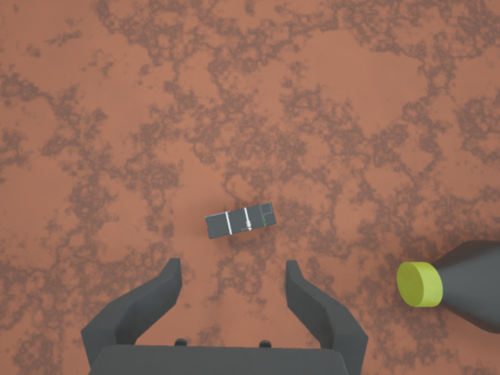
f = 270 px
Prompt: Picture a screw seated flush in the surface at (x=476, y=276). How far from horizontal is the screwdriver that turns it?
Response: 52°

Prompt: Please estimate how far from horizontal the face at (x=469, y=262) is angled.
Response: 59°

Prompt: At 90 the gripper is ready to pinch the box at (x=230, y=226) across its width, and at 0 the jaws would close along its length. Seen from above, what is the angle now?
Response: 14°

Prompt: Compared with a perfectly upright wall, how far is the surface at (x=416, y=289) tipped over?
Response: 0°

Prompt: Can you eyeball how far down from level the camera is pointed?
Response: 82°

